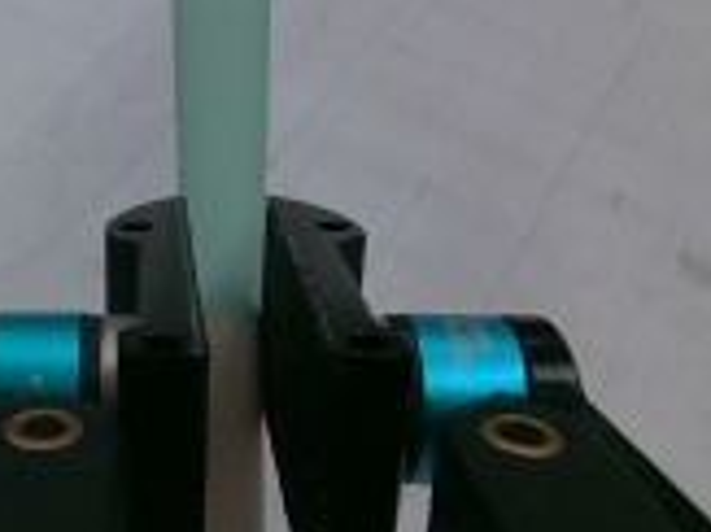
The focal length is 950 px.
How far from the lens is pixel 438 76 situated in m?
0.235

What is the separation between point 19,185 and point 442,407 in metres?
0.139

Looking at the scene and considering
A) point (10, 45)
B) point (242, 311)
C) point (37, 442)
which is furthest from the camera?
point (10, 45)

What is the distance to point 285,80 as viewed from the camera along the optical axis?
226 mm

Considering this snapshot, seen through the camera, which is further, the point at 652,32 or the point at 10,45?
the point at 652,32

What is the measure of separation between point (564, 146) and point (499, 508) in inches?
6.66

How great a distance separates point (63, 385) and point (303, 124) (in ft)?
0.477

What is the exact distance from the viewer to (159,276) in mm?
89

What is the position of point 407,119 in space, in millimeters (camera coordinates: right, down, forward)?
(11, -34, 224)

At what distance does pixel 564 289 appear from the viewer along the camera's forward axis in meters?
0.202

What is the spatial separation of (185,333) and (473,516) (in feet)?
0.089

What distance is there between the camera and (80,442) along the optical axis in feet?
0.222

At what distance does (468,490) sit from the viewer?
71mm

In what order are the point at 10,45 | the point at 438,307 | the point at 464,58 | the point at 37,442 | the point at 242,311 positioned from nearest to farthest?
the point at 37,442 < the point at 242,311 < the point at 438,307 < the point at 10,45 < the point at 464,58

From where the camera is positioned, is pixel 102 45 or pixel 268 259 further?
pixel 102 45

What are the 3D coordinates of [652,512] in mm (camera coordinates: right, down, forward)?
(19, 16, 69)

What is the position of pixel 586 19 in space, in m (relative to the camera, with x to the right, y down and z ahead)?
(0.056, -0.062, 0.255)

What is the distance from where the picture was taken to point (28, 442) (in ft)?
0.220

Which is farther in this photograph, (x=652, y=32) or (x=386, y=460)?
(x=652, y=32)

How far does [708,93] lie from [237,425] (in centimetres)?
18.2

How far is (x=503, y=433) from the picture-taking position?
78 millimetres

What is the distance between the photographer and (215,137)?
0.108 meters

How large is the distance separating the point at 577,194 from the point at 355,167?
0.047 metres
